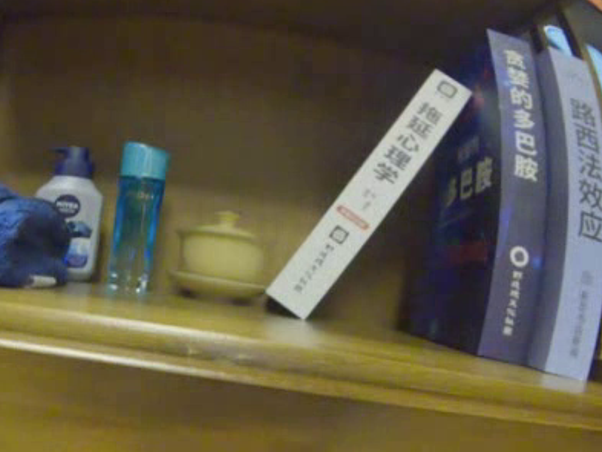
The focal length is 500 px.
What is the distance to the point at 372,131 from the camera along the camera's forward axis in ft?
1.798

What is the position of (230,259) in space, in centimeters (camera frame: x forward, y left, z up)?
(38.0, 5.3, -2.9)

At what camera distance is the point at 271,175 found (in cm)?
51.3

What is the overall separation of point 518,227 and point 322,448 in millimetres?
222

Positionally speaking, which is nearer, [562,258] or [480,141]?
[562,258]

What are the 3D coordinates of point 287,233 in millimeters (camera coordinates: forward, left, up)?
(504, 13, -9)

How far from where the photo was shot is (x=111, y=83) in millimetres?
497

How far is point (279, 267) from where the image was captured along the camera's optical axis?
0.495 meters

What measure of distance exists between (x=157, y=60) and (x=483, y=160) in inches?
13.95

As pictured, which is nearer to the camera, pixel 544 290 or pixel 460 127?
pixel 544 290

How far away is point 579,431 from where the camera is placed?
0.522 ft

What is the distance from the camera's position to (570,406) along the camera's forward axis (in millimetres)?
161

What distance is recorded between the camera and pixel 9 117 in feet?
1.532

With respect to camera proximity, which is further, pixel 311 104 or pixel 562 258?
pixel 311 104

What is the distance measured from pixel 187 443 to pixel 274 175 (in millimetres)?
410

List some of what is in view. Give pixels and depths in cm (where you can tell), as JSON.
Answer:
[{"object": "white bottle", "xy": [74, 206]}, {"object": "blue bottle", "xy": [137, 215], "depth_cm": 39.4}, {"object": "white book", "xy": [371, 190], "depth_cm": 34.6}, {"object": "wooden countertop", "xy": [371, 359], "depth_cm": 14.8}, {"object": "small lidded cup", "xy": [221, 253], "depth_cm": 37.9}]

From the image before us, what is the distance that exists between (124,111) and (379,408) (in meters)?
0.454

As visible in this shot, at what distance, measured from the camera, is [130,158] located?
393 mm
